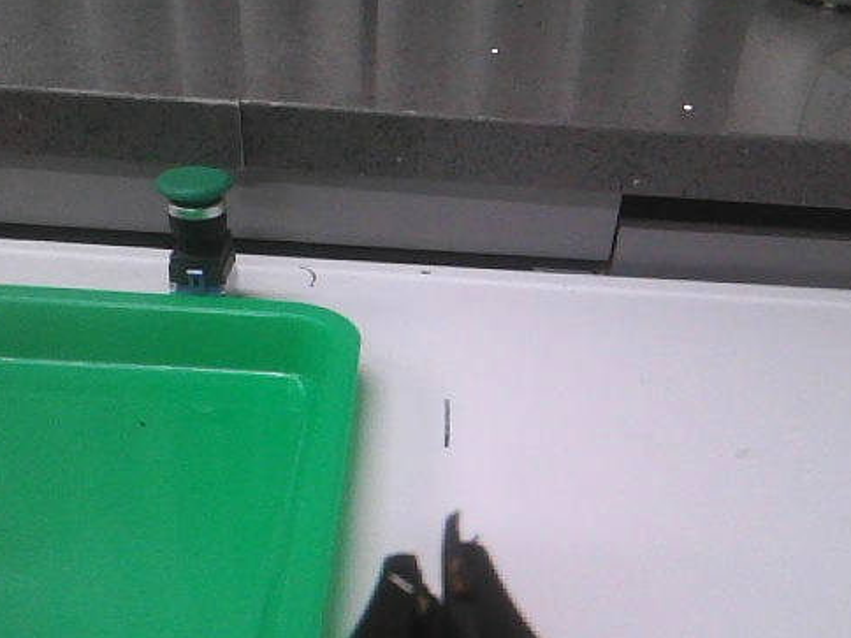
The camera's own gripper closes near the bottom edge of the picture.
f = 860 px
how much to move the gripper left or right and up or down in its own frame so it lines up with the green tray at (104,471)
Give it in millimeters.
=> Shift 135 millimeters left and 90 millimeters down.
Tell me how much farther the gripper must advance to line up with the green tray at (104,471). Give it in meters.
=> Around 0.223 meters forward.
